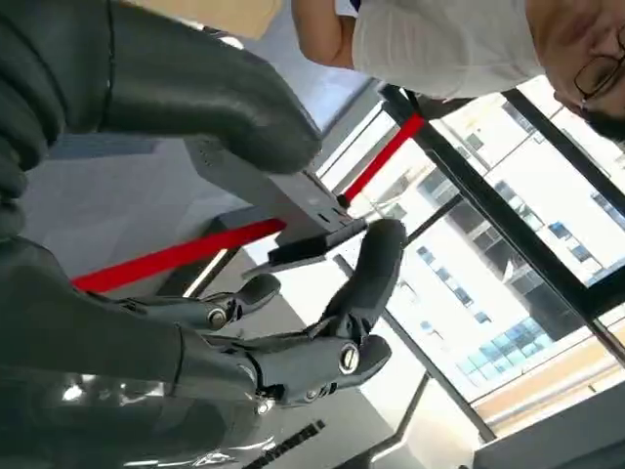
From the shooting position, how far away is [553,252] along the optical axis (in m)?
3.258

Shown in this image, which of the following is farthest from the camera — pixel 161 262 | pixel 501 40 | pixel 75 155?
pixel 75 155

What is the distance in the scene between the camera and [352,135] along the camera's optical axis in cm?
414.7

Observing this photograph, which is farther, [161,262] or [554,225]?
[554,225]

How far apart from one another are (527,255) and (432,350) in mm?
1322

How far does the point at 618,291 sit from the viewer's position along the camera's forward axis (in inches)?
120.47

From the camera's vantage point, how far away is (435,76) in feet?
2.551

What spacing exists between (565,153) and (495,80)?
288.6cm

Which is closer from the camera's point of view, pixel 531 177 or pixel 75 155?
pixel 75 155

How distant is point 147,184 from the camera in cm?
248.6

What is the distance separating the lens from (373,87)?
378.9 cm

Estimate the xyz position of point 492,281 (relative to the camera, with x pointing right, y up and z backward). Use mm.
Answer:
(1574, -415, -3668)

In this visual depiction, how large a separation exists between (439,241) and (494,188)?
68.7cm

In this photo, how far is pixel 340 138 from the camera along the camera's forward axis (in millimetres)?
4147

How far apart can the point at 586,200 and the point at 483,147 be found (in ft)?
2.855

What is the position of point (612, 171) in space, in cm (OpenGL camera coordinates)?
(219.7, 46.1, -305.3)

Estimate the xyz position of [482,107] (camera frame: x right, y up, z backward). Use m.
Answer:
(1.404, 1.042, -3.467)

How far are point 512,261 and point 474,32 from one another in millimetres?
3218

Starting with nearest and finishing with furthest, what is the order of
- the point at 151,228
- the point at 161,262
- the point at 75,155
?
the point at 161,262
the point at 75,155
the point at 151,228

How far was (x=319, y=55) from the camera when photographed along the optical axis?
0.816 m

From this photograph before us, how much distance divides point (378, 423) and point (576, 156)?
2508 millimetres

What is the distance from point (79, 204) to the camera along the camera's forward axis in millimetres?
2170

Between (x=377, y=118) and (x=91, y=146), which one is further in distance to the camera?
(x=377, y=118)
